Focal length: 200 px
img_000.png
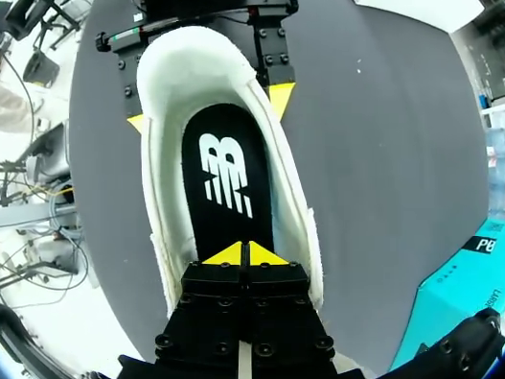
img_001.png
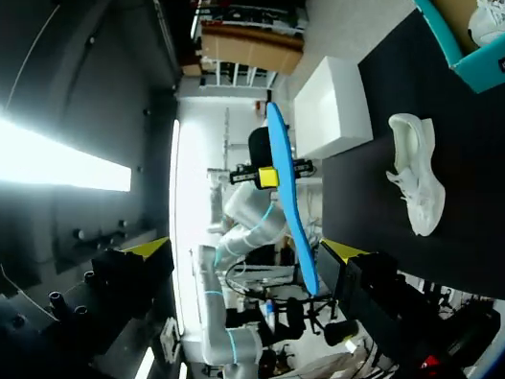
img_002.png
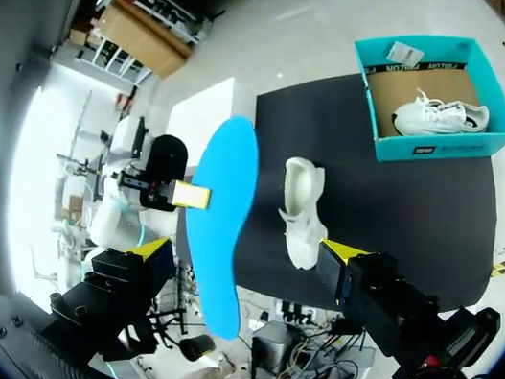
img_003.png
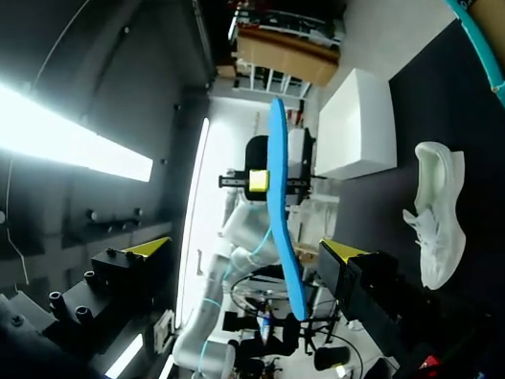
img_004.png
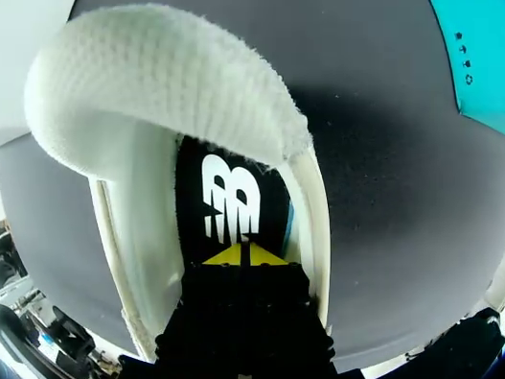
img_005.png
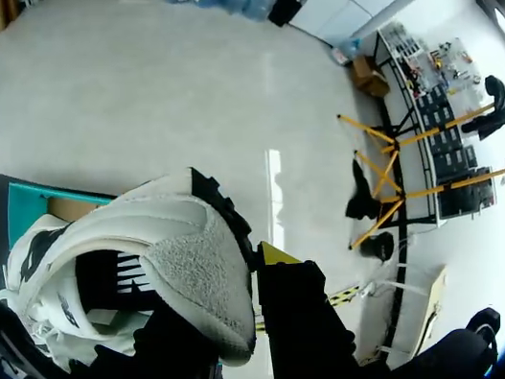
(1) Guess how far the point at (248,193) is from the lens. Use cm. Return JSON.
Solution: {"result_cm": 133.9}
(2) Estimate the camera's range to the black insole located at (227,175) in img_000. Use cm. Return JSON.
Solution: {"result_cm": 12.8}
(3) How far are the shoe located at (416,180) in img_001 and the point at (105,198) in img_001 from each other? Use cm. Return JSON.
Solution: {"result_cm": 382.5}
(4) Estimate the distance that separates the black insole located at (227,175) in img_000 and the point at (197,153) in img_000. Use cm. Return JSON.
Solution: {"result_cm": 2.4}
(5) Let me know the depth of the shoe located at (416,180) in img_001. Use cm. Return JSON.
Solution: {"result_cm": 31.8}
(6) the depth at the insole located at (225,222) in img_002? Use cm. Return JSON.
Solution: {"result_cm": 18.8}
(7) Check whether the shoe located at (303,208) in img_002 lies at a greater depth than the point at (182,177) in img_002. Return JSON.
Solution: {"result": true}
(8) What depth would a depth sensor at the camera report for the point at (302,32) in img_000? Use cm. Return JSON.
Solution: {"result_cm": 16.6}
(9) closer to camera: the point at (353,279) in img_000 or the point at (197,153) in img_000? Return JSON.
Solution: {"result": "point at (197,153) in img_000"}
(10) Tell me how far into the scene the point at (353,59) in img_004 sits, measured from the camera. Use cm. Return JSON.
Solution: {"result_cm": 10.4}
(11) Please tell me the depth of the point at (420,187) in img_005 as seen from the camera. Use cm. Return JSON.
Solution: {"result_cm": 178.8}
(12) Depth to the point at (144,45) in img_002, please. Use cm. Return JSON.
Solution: {"result_cm": 228.7}
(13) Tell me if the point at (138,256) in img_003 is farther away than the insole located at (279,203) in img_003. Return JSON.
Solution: {"result": false}
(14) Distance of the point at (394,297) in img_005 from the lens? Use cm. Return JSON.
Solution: {"result_cm": 199.4}
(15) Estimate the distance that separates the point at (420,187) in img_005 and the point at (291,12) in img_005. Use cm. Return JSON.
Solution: {"result_cm": 248.6}
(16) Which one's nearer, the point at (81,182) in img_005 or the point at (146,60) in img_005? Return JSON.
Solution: {"result": "point at (81,182) in img_005"}
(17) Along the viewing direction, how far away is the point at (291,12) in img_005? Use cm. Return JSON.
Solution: {"result_cm": 156.6}
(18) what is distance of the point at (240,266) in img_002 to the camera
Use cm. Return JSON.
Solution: {"result_cm": 66.0}
